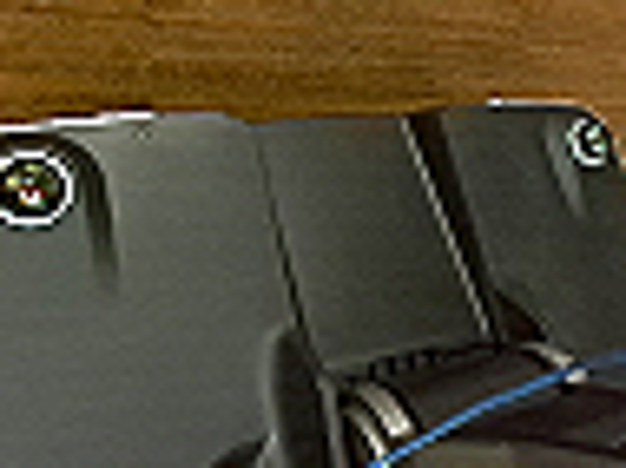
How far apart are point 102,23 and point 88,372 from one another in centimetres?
52.5

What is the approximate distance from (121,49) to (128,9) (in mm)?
57

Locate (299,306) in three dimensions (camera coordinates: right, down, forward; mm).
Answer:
(-10, 61, 509)

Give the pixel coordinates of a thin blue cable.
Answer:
[504,398]

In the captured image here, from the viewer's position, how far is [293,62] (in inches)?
29.95

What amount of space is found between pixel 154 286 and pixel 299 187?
165mm

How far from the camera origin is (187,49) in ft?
2.533

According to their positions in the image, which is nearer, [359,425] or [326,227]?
[359,425]

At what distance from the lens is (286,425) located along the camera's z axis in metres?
0.441

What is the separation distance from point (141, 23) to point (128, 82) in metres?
0.086

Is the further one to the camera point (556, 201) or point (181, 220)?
point (556, 201)

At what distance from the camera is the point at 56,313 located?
1.420 ft

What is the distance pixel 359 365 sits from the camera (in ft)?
1.654

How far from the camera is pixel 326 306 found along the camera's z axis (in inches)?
20.35

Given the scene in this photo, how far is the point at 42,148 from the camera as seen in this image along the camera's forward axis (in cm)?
45.2

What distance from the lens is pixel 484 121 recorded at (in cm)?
60.0

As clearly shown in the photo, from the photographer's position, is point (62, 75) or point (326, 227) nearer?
point (326, 227)

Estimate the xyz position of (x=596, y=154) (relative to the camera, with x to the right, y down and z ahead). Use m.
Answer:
(0.309, -0.086, 0.631)
